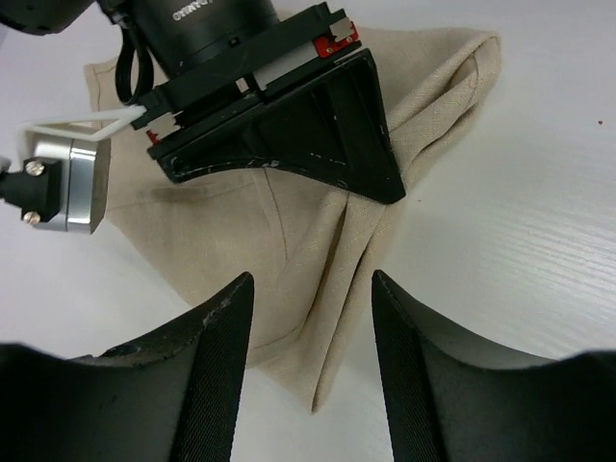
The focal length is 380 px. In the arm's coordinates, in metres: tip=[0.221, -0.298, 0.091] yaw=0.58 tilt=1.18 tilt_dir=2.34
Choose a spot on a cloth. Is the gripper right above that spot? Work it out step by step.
Cloth: at (311, 240)
Spot straight below the gripper: (366, 297)
Gap right in the image ≈ -0.026 m
Gap up in the image ≈ 0.033 m
Image right, in the arm's axes = (cos(yaw), sin(yaw)) = (cos(0.58), sin(0.58)) = (0.836, 0.548)
Image up, in the arm's axes = (-sin(yaw), cos(yaw)) = (-0.548, 0.836)
Move = gap right × image right + gap up × image up = -0.026 × (0.836, 0.548) + 0.033 × (-0.548, 0.836) = (-0.040, 0.013) m
New position = tip + move = (0.221, -0.298) + (-0.040, 0.013) = (0.181, -0.285) m
Length of the move = √((-0.040)² + 0.013²) = 0.042 m
Lined up (within 0.02 m)? 0.042 ≥ 0.02, so no
